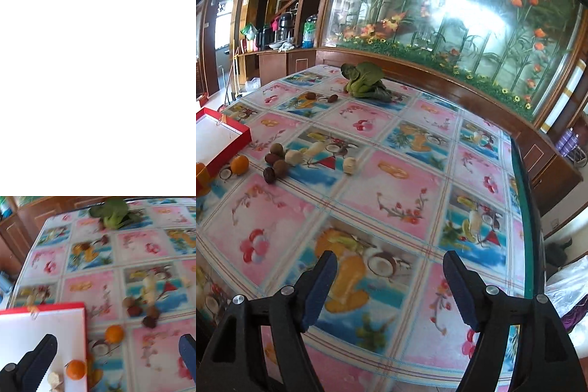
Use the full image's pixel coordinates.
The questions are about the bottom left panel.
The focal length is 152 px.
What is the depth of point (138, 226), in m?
0.45
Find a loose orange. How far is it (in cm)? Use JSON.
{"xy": [114, 334], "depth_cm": 24.2}
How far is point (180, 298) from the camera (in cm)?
28.7
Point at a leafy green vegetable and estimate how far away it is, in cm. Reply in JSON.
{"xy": [113, 214], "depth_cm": 41.1}
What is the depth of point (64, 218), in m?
0.56
